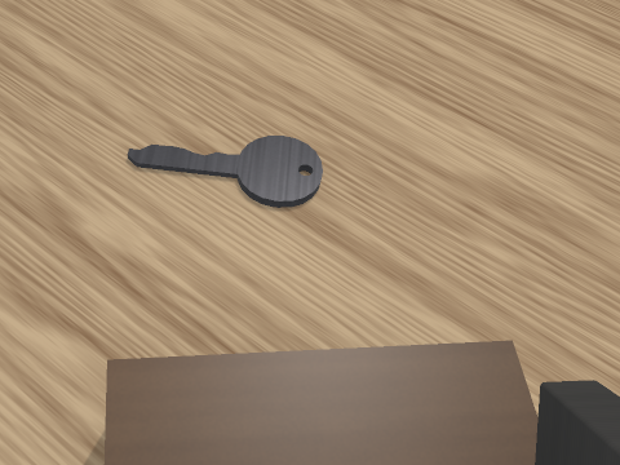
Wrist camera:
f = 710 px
Looking through the wrist camera, the vertical separation between the gripper's forward line and the key at <253, 168> is 3.6 centimeters up.
Counting only the direction the gripper points, the key at <253, 168> is ahead of the jaw tips by 8.7 centimeters.
Measured sideways from the fingers, the position of the key at <253, 168> is 1.2 centimeters to the right.
